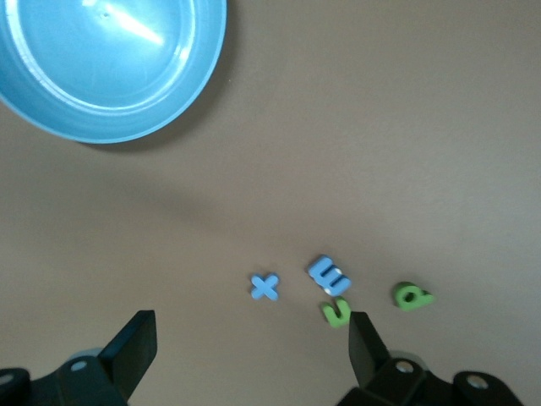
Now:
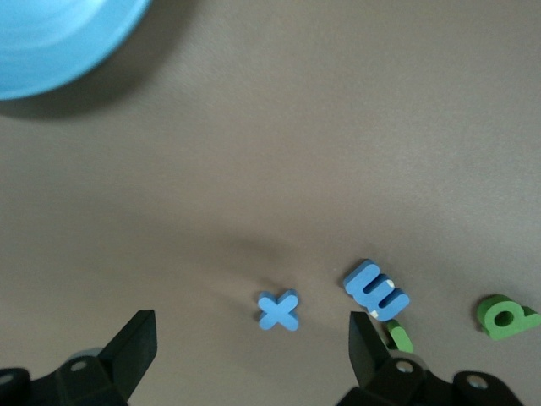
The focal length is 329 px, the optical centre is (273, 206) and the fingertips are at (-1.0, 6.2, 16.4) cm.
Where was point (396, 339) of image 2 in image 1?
[341, 308]
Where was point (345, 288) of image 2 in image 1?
[309, 272]
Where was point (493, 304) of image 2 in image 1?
[403, 287]
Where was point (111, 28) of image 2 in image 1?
[176, 107]
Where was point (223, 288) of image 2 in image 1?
[228, 269]
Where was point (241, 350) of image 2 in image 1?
[238, 313]
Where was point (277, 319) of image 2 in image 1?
[263, 292]
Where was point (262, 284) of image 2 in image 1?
[254, 268]
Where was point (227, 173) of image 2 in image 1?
[236, 194]
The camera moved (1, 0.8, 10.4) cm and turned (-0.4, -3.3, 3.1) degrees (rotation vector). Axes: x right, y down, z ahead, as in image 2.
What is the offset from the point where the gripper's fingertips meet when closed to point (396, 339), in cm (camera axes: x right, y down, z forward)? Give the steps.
Match in image 1: (341, 308)
Lens distortion: small
With the camera's turn undone = (341, 308) rotated by (0.4, 3.3, -3.1) degrees = (366, 303)
Parallax in y = 303 - 339 = -36 px
Pixels from centre = 303 - 206 = 97 px
Depth = (focal length * move down - pixels from centre * move ahead) / parallax = (329 * 0.8 - 97 * 10.4) / (-36) = (263.2 - 1008.8) / (-36) = -745.6 / (-36) = 20.7 cm
Right of the camera ~ 7.9 cm
Down from the camera ~ 8.5 cm
Offset = (right, down, depth) - fingertips = (7.9, 8.5, 20.7) - (-1.0, 6.2, 16.4) = (8.9, 2.3, 4.3) cm
Would the fingertips close on that exact spot? no
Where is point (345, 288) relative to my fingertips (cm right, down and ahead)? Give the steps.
Match in image 1: (309, 272)
Lens distortion: small
With the camera's turn undone = (309, 272) rotated by (0.4, 3.3, -3.1) degrees = (332, 268)
Parallax in y = 268 - 288 = -20 px
Pixels from centre = 268 - 206 = 62 px
Depth = (focal length * move down - pixels from centre * move ahead) / parallax = (329 * 0.8 - 62 * 10.4) / (-20) = (263.2 - 644.8) / (-20) = -381.6 / (-20) = 19.1 cm
Right of the camera = (x - centre x) * depth / focal length = (345 - 273) * 19.1 / 329 = 4.2 cm
Down from the camera = (y - centre y) * depth / focal length = (288 - 206) * 19.1 / 329 = 4.8 cm
Offset = (right, down, depth) - fingertips = (4.2, 4.8, 19.1) - (-1.0, 6.2, 16.4) = (5.2, -1.4, 2.7) cm
Would the fingertips close on that exact spot? no
